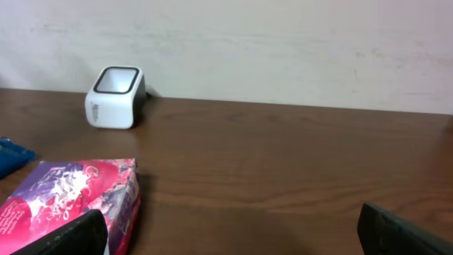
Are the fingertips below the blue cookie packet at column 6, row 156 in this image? Yes
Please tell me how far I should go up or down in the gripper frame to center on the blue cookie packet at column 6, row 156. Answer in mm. Down 96 mm
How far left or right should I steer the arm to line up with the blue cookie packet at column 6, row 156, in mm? Left 311 mm
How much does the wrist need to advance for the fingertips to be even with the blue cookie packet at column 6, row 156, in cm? Roughly 23.3 cm
